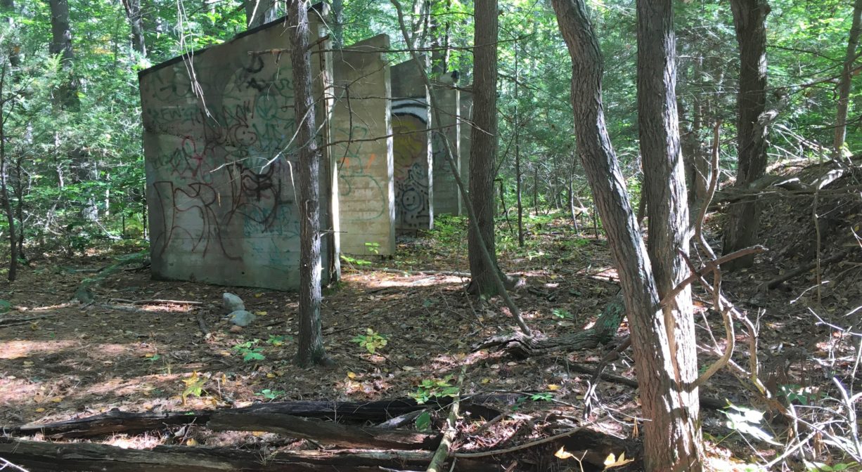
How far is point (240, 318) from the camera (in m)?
6.883
